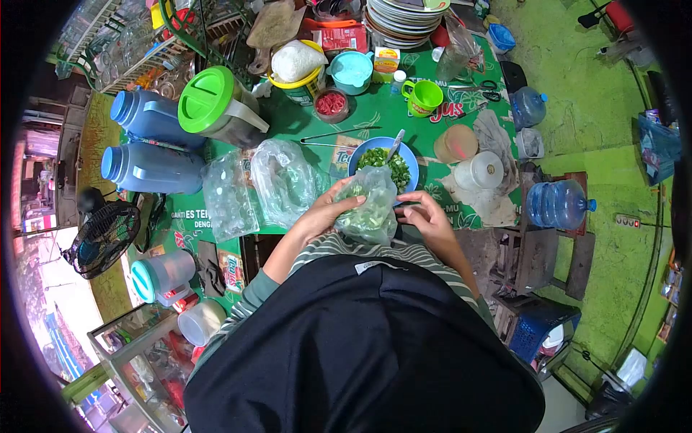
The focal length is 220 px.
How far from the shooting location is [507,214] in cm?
56.5

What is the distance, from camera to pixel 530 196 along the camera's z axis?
3.127ft

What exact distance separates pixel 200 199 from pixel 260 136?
11.16 inches

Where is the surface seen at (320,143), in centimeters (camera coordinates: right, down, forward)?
(-8.2, -18.5, 58.1)

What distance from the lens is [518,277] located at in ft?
3.402

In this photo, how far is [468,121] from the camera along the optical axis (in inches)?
21.72

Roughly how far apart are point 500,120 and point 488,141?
12.6 centimetres

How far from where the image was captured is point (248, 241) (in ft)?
2.089

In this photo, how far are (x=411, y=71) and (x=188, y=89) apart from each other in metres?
0.603

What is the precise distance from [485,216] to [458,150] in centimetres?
23.4

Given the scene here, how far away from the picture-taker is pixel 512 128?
547 millimetres

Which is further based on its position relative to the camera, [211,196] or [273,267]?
[211,196]

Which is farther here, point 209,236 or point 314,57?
point 209,236

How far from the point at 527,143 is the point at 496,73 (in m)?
0.915

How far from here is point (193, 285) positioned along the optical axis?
0.613 meters

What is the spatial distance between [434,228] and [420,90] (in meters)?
0.409

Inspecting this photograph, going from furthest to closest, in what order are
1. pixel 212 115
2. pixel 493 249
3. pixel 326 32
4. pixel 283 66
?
pixel 493 249 → pixel 326 32 → pixel 283 66 → pixel 212 115

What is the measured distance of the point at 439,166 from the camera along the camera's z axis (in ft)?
1.867

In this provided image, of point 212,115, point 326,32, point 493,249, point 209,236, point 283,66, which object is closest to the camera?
point 212,115

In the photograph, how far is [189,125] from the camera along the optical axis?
34.9cm

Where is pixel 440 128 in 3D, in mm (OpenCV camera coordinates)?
(257, -239, 570)

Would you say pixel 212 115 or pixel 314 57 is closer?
pixel 212 115

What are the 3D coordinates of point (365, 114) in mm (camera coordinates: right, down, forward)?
(41, -269, 576)
